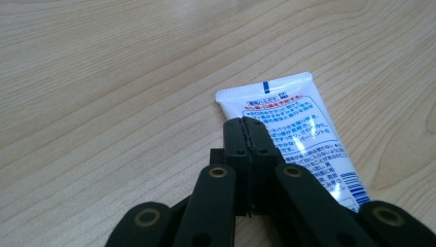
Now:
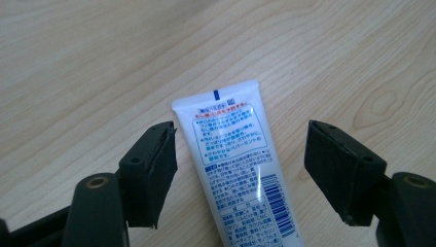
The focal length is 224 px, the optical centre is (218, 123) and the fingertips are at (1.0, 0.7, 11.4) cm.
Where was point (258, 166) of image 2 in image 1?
[334, 161]
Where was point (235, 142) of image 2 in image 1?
[299, 135]
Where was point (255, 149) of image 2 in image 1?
[326, 142]
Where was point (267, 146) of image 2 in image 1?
[338, 141]
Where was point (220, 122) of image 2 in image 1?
[274, 115]
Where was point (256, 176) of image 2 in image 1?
[335, 172]
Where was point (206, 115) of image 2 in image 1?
[256, 108]
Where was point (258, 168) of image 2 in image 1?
[335, 163]
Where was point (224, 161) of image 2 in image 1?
[289, 155]
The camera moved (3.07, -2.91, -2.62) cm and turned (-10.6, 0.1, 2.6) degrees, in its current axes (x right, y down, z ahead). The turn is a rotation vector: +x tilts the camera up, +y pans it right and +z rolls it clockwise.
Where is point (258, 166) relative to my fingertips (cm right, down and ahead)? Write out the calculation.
Match in image 1: (334, 161)
Lens distortion: small
Corrected for the turn = (334, 161) rotated by (10.6, -0.1, -2.6) degrees = (333, 114)
Shift in x = 333 − 258 = 75 px
Pixels from centre = 333 − 218 = 115 px
Depth = (focal length × move right − pixels from centre × move ahead) ÷ shift = (224 × 3.07 − 115 × (-2.62)) ÷ 75 = (687.68 − (-301.3)) ÷ 75 = 988.98 ÷ 75 = 13.2 cm
Right of the camera = (x − centre x) × depth ÷ focal length = (258 − 218) × 13.2 ÷ 224 = 2.4 cm
Down from the camera = (y − centre y) × depth ÷ focal length = (166 − 123) × 13.2 ÷ 224 = 2.5 cm
From the fingertips = (right, down, depth) − fingertips = (2.4, 2.5, 13.2) − (1.0, 0.7, 11.4) = (1.4, 1.8, 1.8) cm
If I closed now, would that point be between the fingertips? no
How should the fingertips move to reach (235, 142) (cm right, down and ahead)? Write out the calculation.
Match in image 1: (299, 135)
Lens distortion: small
Corrected for the turn = (299, 135) rotated by (10.6, -0.1, -2.6) degrees = (299, 90)
Shift in x = 299 − 235 = 64 px
Pixels from centre = 299 − 218 = 81 px
Depth = (focal length × move right − pixels from centre × move ahead) ÷ shift = (224 × 3.07 − 81 × (-2.62)) ÷ 64 = (687.68 − (-212.22)) ÷ 64 = 899.9 ÷ 64 = 14.1 cm
Right of the camera = (x − centre x) × depth ÷ focal length = (235 − 218) × 14.1 ÷ 224 = 1.1 cm
Down from the camera = (y − centre y) × depth ÷ focal length = (142 − 123) × 14.1 ÷ 224 = 1.2 cm
From the fingertips = (right, down, depth) − fingertips = (1.1, 1.2, 14.1) − (1.0, 0.7, 11.4) = (0.1, 0.5, 2.7) cm
If I closed now, would that point be between the fingertips? no
